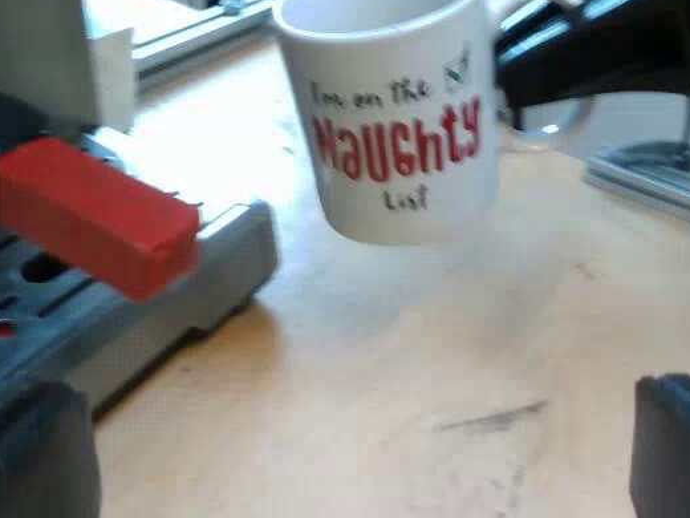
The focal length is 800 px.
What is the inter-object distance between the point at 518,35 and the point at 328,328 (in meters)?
0.190

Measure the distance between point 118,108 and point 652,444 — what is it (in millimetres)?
506

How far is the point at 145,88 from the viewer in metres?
0.626

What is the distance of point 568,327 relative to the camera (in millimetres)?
475

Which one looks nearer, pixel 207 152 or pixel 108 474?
pixel 108 474

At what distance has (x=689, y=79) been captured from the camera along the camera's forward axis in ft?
0.992

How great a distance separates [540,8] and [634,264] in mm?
265

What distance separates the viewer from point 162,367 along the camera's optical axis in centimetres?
40.0

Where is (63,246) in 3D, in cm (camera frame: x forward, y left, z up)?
(17.4, 6.1, 0.3)

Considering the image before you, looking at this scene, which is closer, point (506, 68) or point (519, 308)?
point (506, 68)

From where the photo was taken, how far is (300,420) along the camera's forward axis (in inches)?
15.20

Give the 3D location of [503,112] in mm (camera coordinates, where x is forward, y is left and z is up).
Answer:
(331, -65, 60)

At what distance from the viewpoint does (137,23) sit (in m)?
0.723

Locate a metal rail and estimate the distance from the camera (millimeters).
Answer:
[682,182], 601 millimeters

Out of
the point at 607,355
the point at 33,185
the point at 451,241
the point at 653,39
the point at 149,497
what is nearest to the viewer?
the point at 33,185

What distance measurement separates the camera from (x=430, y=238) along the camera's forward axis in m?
0.329

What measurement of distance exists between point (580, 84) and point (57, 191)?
215 millimetres

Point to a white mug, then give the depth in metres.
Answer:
(396, 97), 0.288 metres

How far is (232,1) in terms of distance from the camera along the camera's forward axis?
712 millimetres
